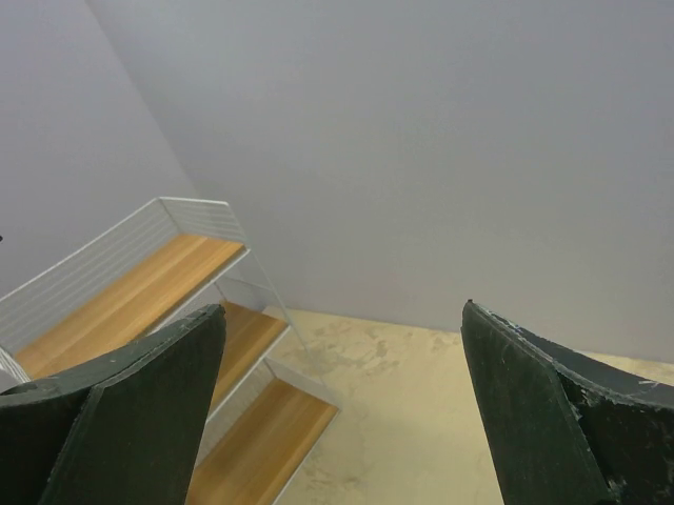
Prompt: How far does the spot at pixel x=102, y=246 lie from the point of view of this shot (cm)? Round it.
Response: That's 63 centimeters.

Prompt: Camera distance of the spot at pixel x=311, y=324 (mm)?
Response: Close to 1053 millimeters.

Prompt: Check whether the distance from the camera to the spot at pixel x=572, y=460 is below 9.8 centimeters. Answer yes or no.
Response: Yes

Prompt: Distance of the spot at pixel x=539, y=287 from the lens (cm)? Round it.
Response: The camera is 71 centimeters from the spot at pixel x=539, y=287.

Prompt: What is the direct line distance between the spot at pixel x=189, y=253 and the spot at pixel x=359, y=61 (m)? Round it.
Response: Approximately 0.38 meters.

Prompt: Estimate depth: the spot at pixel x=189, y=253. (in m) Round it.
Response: 0.63 meters, roughly.

